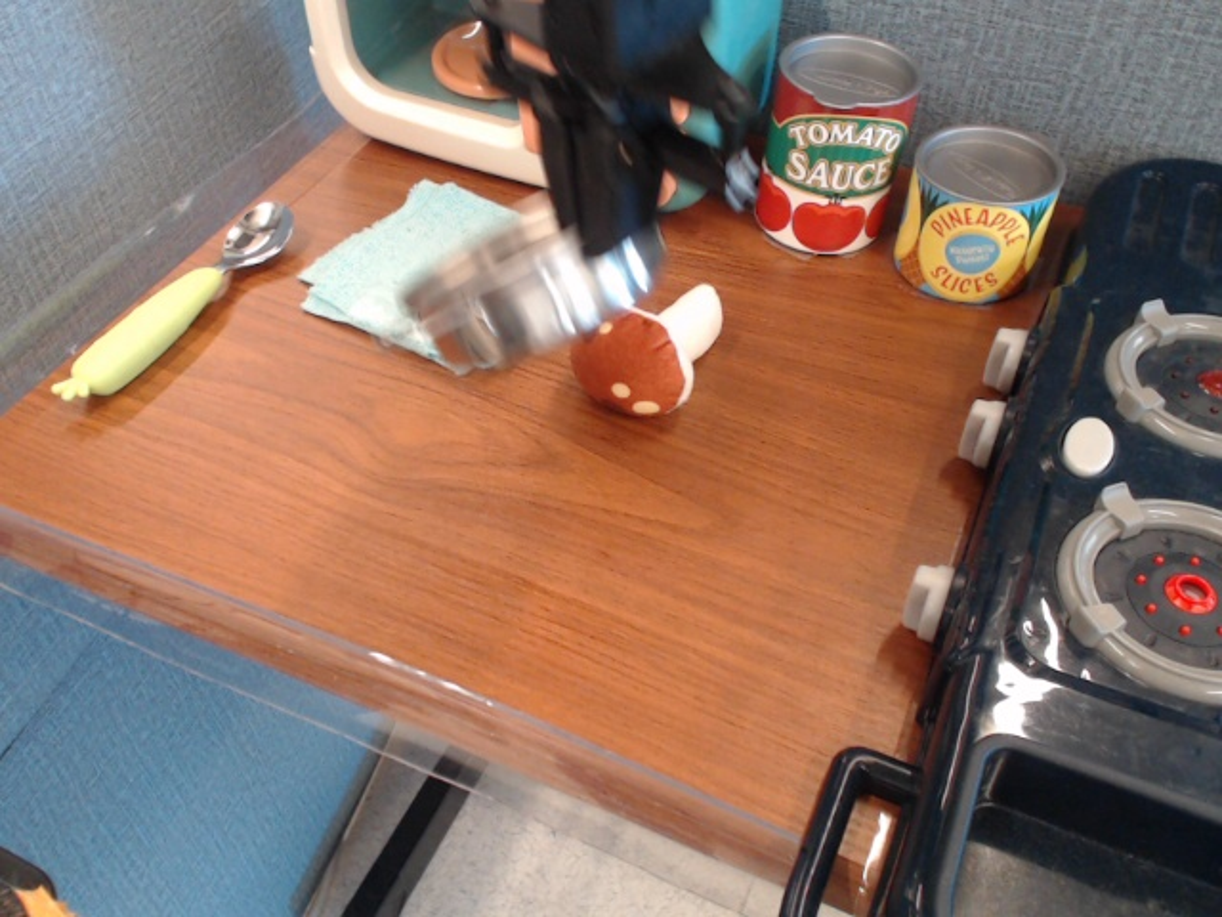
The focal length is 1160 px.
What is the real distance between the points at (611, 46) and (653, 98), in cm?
1.8
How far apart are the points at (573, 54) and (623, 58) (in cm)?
1.6
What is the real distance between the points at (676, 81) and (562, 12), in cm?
3.7
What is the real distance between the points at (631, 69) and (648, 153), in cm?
2.6
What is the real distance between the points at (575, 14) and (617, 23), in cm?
1.4
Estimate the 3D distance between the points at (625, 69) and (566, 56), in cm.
1.9
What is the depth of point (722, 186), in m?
0.329
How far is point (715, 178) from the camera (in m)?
0.329
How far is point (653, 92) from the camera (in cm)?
31.9
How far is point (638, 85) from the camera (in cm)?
32.1
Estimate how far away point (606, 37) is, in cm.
31.6
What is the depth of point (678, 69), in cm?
32.5
